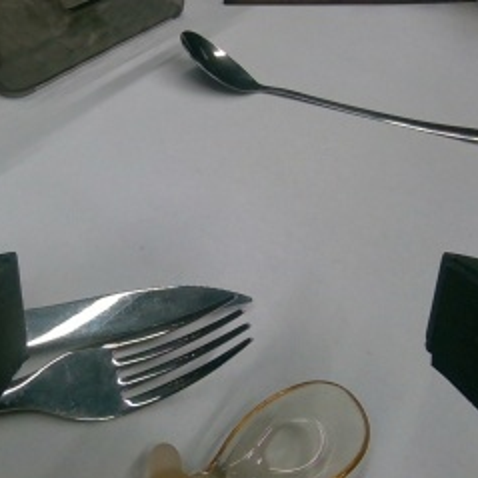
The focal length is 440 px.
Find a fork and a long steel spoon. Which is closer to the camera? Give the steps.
Fork: at (85, 387), depth ≈ 12.7 cm
Long steel spoon: at (219, 65), depth ≈ 23.5 cm
Compare the depths: 12.7 < 23.5
Closer to the camera: fork
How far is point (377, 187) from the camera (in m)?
0.209
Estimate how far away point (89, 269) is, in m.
0.157
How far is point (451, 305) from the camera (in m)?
0.080
